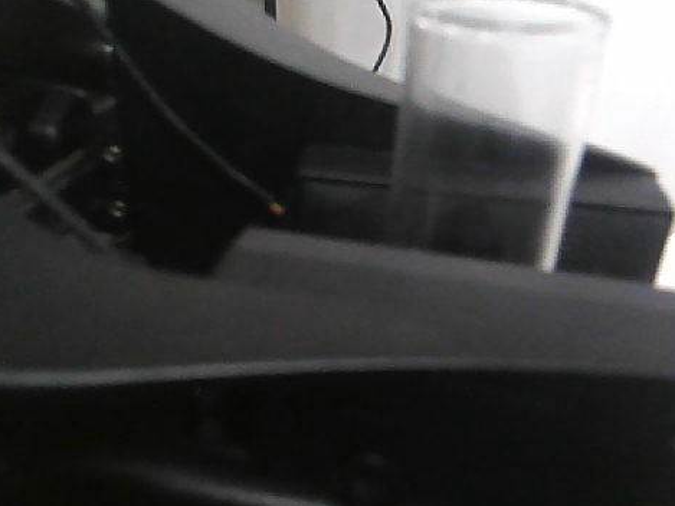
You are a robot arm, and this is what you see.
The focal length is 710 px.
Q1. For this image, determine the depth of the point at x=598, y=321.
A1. 65 millimeters

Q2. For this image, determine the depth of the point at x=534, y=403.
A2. 60 millimeters

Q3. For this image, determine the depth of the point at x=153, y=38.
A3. 139 millimeters

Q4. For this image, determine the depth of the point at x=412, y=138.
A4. 100 millimeters

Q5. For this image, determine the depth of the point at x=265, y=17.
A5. 146 millimeters

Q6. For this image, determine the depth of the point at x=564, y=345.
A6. 62 millimeters

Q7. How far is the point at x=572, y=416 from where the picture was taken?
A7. 60 millimeters

